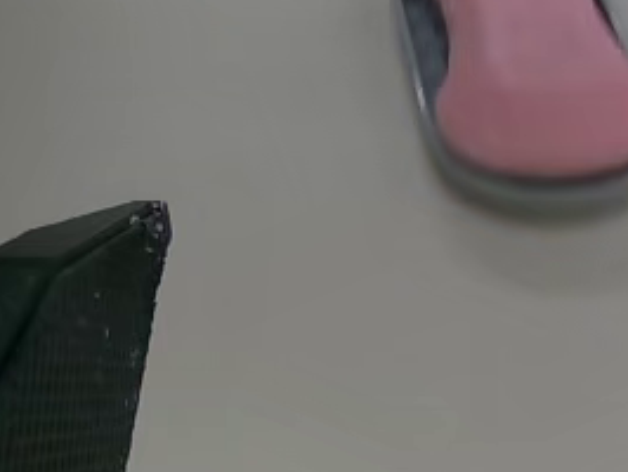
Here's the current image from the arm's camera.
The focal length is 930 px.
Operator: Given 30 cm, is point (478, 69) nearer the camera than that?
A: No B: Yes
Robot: B: Yes
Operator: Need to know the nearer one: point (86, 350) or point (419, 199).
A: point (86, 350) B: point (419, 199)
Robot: A: point (86, 350)
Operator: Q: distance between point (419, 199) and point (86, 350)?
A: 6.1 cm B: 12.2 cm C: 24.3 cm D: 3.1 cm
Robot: B: 12.2 cm
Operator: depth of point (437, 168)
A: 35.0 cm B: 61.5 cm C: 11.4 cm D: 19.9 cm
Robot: D: 19.9 cm
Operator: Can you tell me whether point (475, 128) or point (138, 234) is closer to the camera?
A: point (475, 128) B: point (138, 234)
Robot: B: point (138, 234)
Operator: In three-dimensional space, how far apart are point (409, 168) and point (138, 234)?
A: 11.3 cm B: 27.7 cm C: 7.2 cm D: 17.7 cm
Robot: A: 11.3 cm
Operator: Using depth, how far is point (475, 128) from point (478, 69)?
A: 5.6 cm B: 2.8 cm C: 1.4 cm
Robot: C: 1.4 cm
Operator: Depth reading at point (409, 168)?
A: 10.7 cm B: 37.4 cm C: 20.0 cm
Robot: C: 20.0 cm
